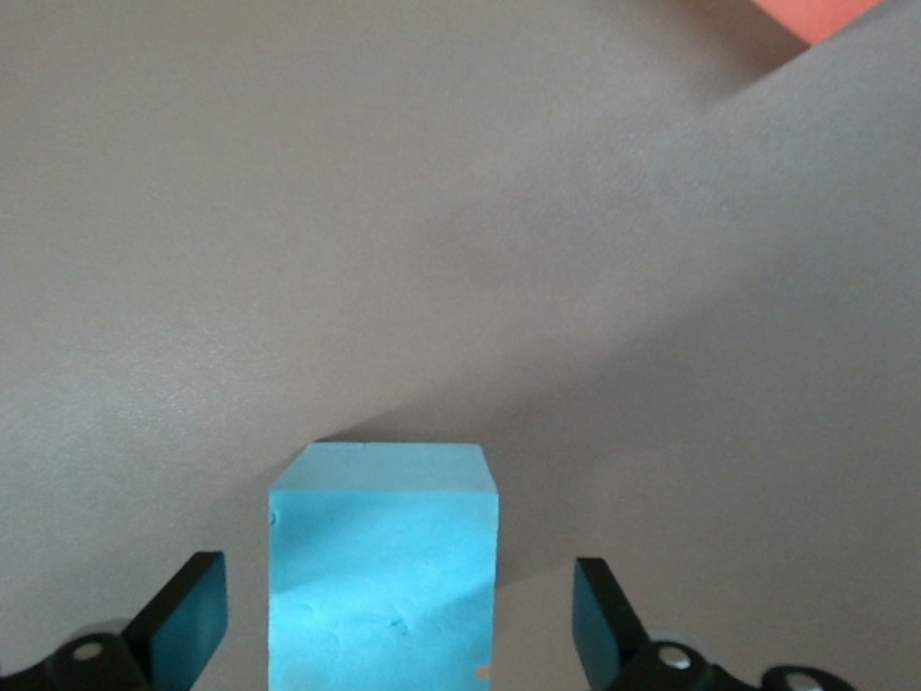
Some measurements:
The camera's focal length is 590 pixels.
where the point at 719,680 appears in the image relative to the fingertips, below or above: below
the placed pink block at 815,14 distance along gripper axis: 40 mm
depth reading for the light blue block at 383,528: 156 mm
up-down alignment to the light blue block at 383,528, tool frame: 19 mm up
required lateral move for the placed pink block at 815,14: right
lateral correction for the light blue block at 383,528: 4 mm to the left
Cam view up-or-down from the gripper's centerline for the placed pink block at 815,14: up
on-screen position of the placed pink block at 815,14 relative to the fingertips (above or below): above
